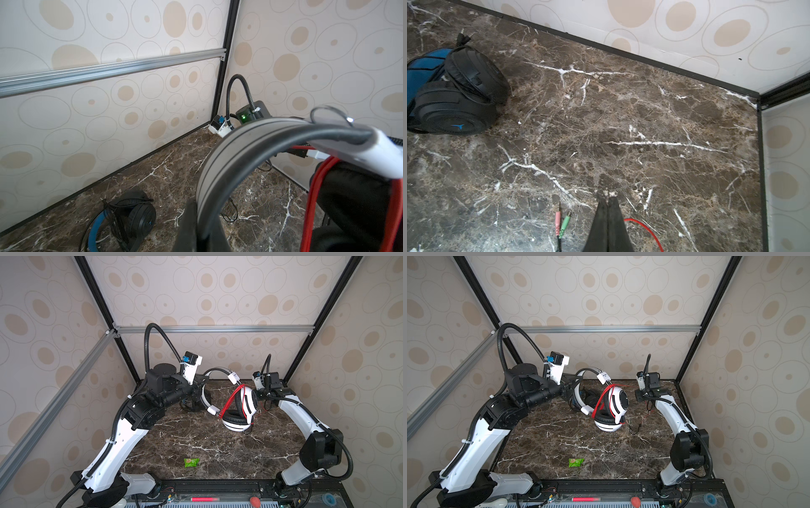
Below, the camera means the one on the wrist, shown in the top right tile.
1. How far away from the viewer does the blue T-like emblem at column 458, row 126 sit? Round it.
0.24 meters
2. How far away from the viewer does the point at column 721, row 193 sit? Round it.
0.29 meters
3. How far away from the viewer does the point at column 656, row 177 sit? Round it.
0.29 meters
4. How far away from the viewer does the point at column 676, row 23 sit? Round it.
0.31 meters
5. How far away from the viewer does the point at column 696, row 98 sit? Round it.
0.35 meters
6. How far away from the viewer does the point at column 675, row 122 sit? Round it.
0.33 meters
